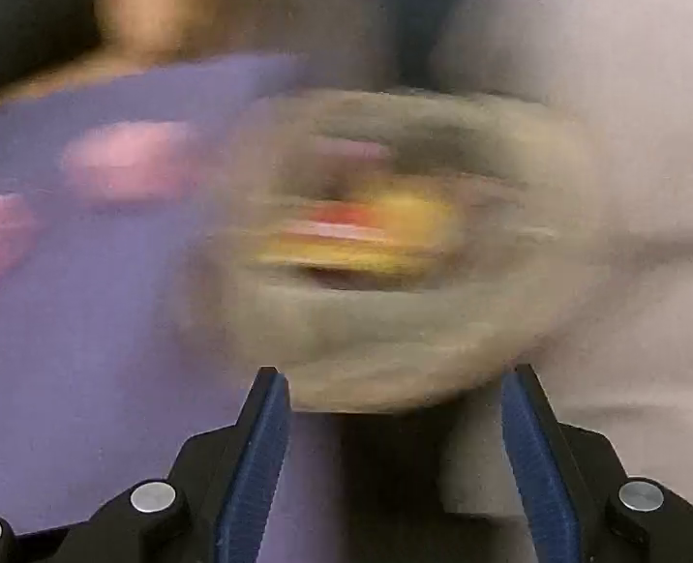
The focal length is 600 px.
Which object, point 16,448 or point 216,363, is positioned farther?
point 216,363

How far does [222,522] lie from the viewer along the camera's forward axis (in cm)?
7.9

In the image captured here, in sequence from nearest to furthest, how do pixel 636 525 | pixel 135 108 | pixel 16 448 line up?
pixel 636 525 → pixel 16 448 → pixel 135 108

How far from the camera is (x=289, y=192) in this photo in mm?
394

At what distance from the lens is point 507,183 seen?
374 millimetres

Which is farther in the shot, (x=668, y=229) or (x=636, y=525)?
(x=668, y=229)

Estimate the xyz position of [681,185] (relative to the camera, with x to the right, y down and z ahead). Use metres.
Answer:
(0.210, -0.058, 0.331)

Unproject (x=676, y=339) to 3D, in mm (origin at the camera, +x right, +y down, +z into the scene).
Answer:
(195, 37, 318)

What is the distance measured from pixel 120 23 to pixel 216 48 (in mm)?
269

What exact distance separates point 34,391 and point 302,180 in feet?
0.748

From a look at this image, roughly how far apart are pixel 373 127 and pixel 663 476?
32.8cm

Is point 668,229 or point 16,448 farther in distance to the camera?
point 668,229

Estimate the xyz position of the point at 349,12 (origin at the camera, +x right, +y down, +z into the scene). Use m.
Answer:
(0.001, -1.233, 2.555)

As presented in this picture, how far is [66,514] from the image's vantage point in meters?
0.210

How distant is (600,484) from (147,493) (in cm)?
6.8

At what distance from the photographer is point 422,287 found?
1.016 feet

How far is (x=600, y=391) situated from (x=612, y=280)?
0.094 metres

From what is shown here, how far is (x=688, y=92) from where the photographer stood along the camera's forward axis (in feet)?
0.975

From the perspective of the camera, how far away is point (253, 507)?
0.091m

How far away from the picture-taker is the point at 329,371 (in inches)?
11.85

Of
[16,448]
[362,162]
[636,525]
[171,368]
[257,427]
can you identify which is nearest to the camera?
[636,525]

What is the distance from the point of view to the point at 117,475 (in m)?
0.232

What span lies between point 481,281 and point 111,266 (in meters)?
0.205
